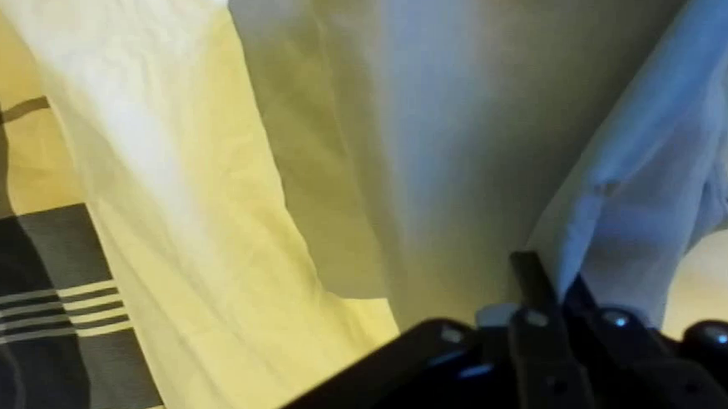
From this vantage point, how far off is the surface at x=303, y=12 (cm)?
Approx. 30.7 cm.
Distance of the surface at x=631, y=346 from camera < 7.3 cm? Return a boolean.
False
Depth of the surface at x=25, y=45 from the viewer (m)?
Approx. 0.384 m.
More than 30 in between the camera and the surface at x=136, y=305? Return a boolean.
False
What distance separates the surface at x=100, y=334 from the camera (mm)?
Approx. 479 mm.
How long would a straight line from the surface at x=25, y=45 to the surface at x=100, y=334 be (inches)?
Approx. 8.4 in.
